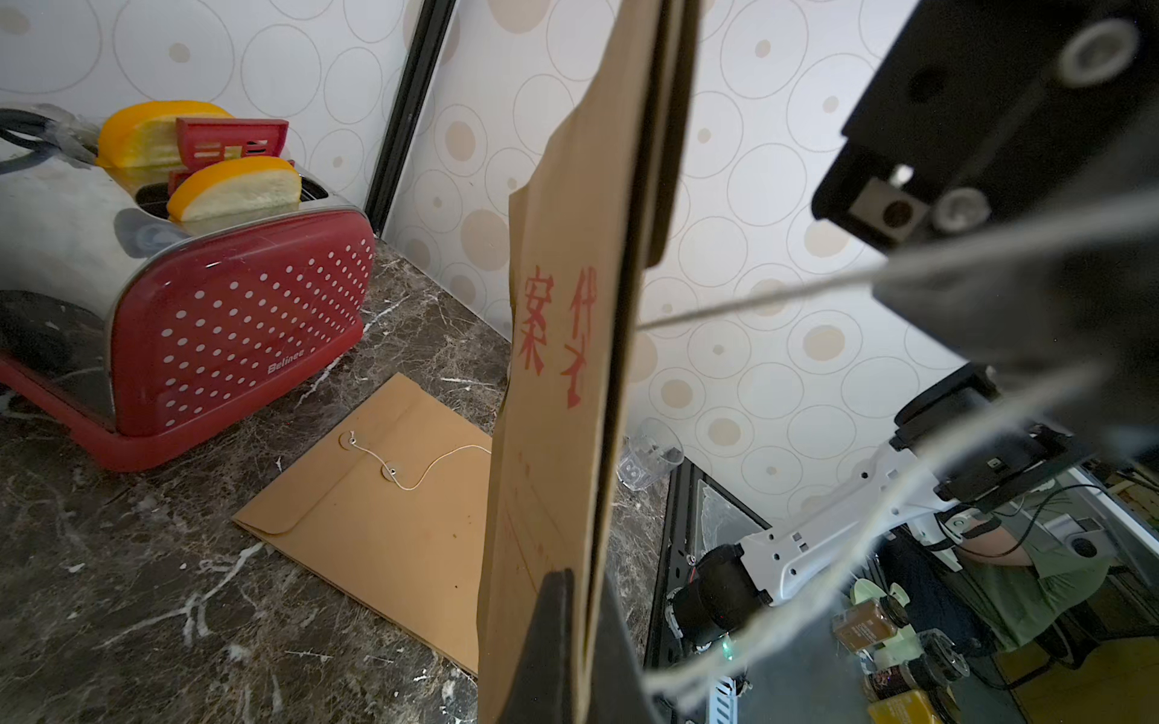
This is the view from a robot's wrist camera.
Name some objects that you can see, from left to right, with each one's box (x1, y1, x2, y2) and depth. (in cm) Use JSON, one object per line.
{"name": "red toaster", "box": [0, 153, 375, 471], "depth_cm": 27.4}
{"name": "yellow toy bread slice", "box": [97, 101, 232, 168], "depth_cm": 28.4}
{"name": "yellow toy bread slice", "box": [167, 156, 301, 221], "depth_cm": 30.5}
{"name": "clear glass cup", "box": [617, 418, 684, 491], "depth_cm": 68.5}
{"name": "brown jar", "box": [832, 595, 909, 653], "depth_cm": 64.8}
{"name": "brown jar", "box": [863, 654, 951, 702], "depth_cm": 58.9}

